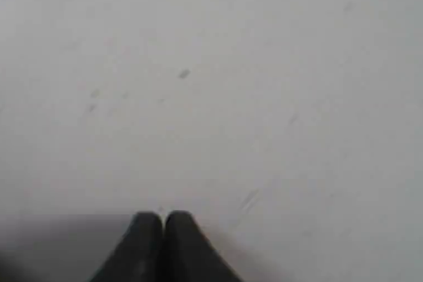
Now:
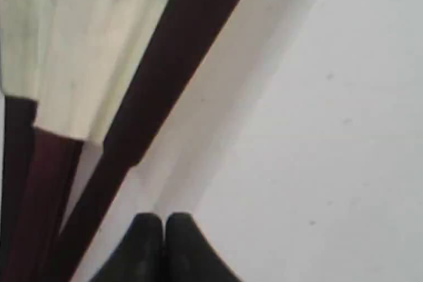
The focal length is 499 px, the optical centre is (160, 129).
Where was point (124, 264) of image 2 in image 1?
on the gripper
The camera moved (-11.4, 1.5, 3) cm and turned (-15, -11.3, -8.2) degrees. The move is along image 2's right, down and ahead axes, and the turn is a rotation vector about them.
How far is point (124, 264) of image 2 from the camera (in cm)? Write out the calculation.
Same point in image 1: it moves with the camera, so can't triangulate
Depth: about 8.9 cm
